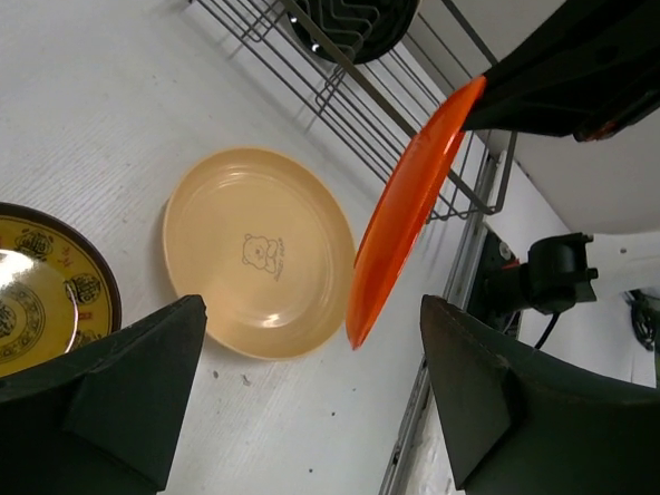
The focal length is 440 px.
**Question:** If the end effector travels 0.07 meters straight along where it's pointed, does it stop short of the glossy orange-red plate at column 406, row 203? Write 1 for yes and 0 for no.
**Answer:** 0

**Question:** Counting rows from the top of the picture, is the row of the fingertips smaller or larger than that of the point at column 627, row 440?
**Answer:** The row number is smaller for the fingertips.

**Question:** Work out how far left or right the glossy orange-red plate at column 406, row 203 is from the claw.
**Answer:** Should be 36 millimeters to the right.

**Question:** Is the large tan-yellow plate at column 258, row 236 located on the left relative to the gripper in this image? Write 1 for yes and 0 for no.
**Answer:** 1

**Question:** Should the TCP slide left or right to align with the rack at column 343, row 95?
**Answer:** For the rack at column 343, row 95, it's right.

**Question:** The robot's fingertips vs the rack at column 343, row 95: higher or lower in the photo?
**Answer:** In the photo, the robot's fingertips appear lower than the rack at column 343, row 95.

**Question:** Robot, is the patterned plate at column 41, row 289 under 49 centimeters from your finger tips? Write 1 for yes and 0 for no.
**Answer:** 1

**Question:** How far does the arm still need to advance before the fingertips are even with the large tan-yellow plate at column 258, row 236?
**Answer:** About 193 millimeters along the axis.

